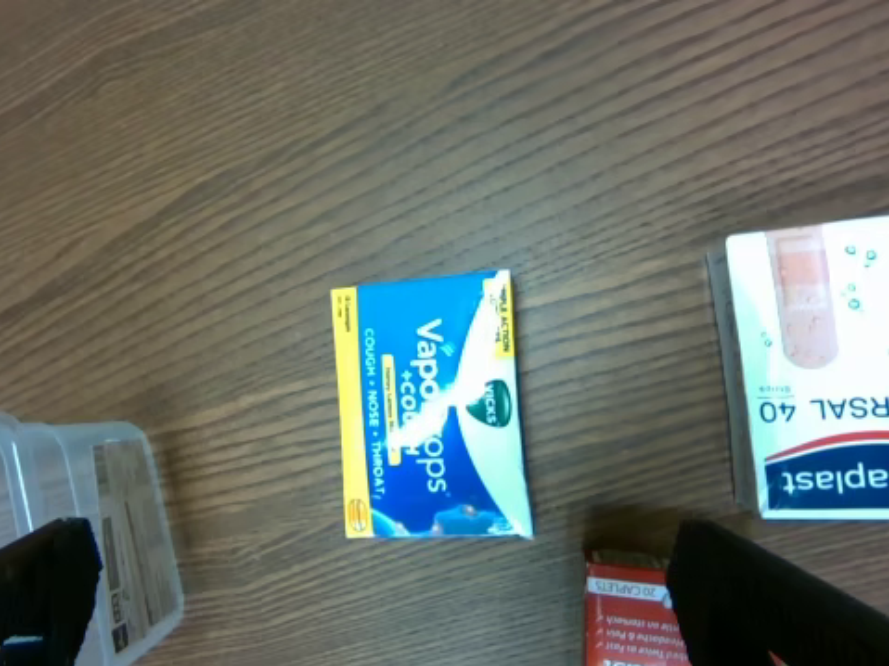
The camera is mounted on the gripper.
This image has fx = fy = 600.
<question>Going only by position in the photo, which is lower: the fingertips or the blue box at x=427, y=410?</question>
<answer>The fingertips are lower in the photo.</answer>
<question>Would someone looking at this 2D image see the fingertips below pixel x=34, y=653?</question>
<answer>No.</answer>
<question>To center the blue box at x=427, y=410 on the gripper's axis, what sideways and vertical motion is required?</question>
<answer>The gripper should go 0.9 in to the right and 2.7 in down.</answer>
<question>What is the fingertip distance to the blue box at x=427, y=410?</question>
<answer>6.5 in away.</answer>
